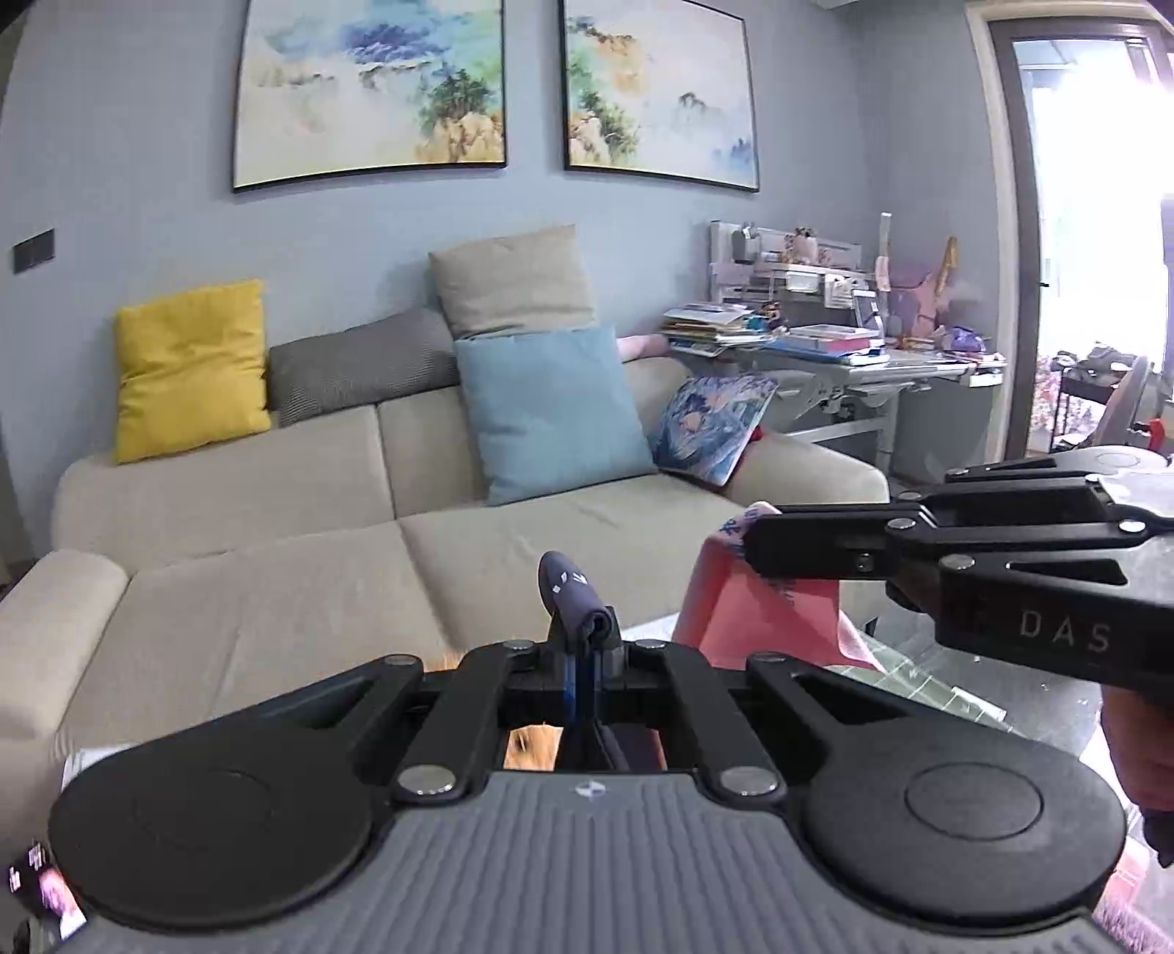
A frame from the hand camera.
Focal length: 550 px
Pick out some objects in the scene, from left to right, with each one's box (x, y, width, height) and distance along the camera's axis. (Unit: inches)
1. beige sofa: [0, 387, 887, 464]; 34.1 in
2. yellow pillow: [115, 281, 156, 182]; 41.2 in
3. framed landscape painting: [233, 0, 273, 190]; 40.8 in
4. dark gray pillow: [267, 307, 192, 119]; 50.8 in
5. beige pillow: [430, 225, 166, 113]; 56.0 in
6. light blue pillow: [455, 327, 201, 179]; 51.1 in
7. framed landscape painting: [561, 0, 198, 191]; 56.1 in
8. blue floral pillow: [652, 374, 126, 113]; 51.9 in
9. book stack: [660, 303, 113, 54]; 61.7 in
10. white desk: [717, 348, 287, 125]; 56.0 in
11. book stack: [762, 325, 128, 41]; 48.8 in

